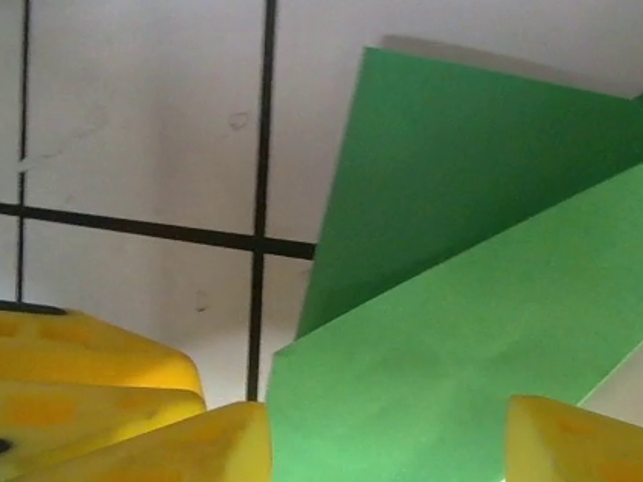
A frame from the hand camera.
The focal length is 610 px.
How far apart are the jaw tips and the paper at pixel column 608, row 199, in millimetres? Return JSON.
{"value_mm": 52}
